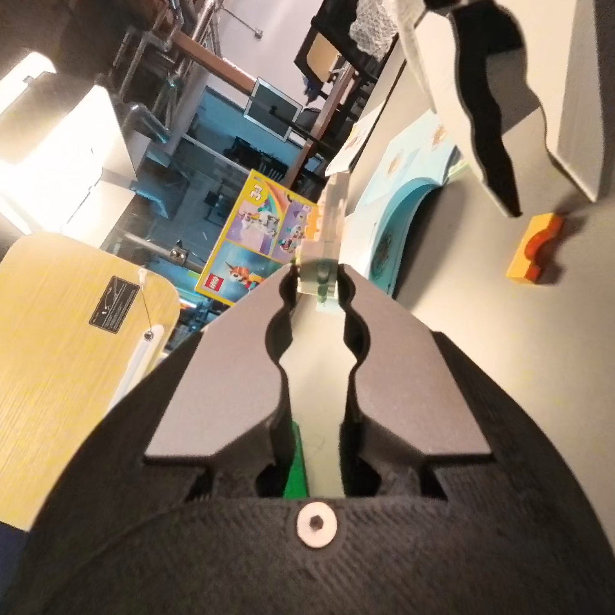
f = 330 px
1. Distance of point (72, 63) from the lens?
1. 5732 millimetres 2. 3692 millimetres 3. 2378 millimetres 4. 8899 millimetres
2.
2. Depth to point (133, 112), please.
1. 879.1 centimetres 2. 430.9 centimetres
2.
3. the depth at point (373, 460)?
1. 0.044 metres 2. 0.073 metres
2.
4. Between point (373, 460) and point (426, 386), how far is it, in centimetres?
2.1 centimetres.
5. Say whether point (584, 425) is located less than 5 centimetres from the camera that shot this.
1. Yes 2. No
2.
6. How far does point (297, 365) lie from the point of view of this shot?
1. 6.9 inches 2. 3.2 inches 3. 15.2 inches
3.
